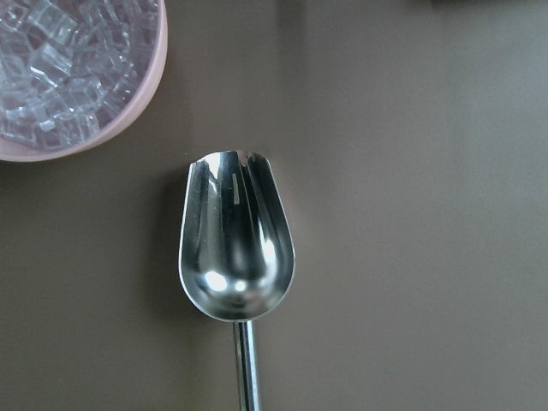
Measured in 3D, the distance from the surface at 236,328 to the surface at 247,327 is 9 millimeters.
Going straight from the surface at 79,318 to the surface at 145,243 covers 97 millimeters.
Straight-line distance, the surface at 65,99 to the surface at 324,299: 276 millimeters.
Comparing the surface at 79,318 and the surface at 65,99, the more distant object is the surface at 79,318.
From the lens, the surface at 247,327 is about 327 millimeters away.
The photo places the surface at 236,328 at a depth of 327 millimeters.
